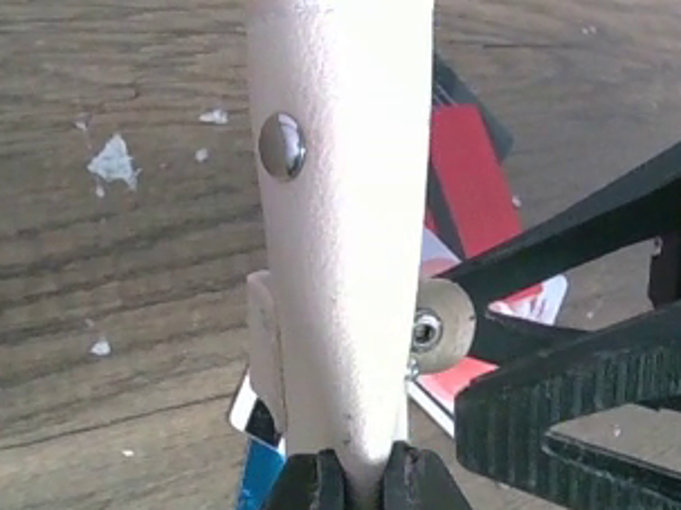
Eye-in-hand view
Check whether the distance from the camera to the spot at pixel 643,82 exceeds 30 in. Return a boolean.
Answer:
false
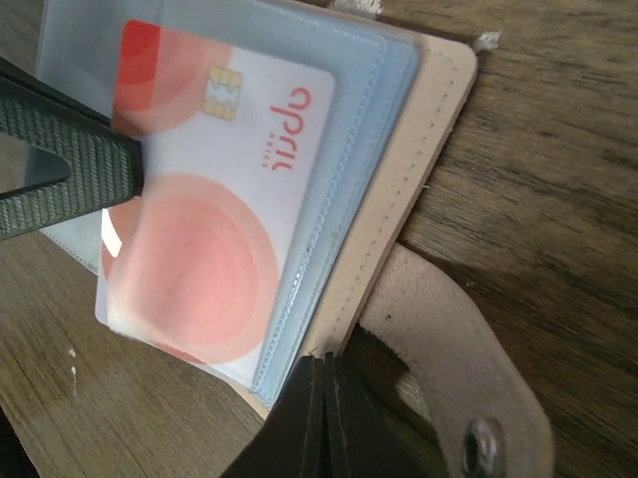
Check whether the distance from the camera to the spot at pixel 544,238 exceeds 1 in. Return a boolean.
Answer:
true
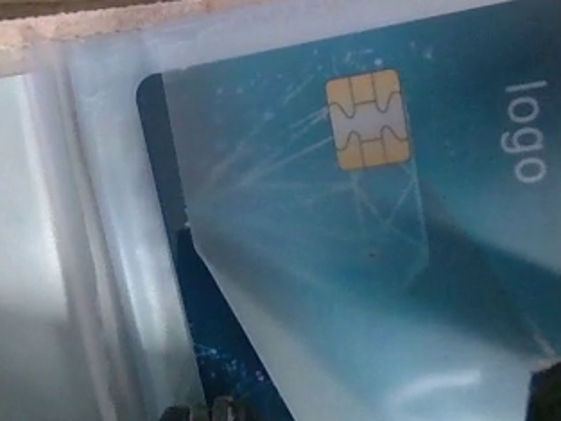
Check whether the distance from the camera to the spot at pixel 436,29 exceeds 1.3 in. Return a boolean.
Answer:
true
